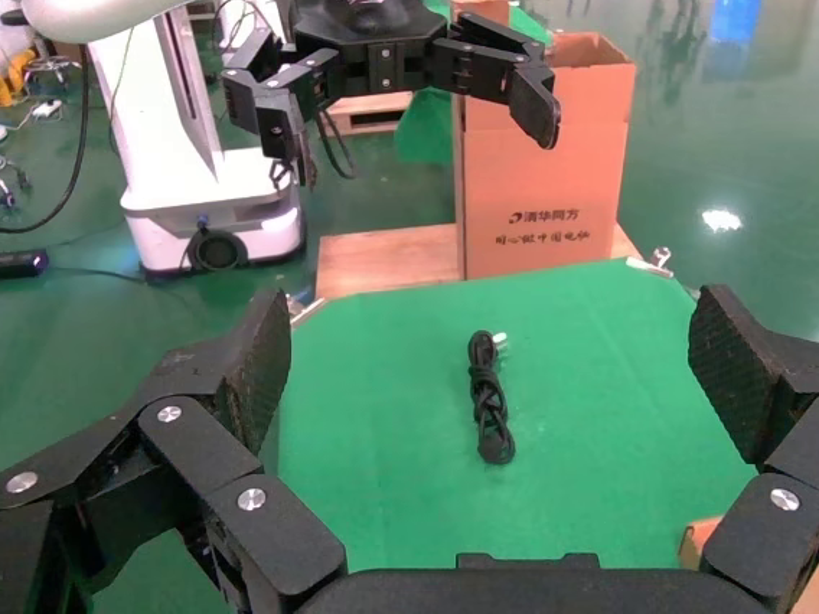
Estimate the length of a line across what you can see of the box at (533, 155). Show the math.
Physical size ~ 39.2 cm
Edge pixels: (456, 157), (624, 154)
Apparent size = sqrt((624 - 456)**2 + (157 - 154)**2) = 168 px
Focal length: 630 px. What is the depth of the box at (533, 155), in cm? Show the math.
Distance from the camera = focal length * physical size / apparent size = 630 * 39.2 / 168 = 147.0 cm
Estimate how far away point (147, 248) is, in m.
2.127
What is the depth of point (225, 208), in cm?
206.2
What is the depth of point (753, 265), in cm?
200.9
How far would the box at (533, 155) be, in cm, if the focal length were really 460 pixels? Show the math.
Distance from the camera = focal length * physical size / apparent size = 460 * 39.2 / 168 = 107.3 cm
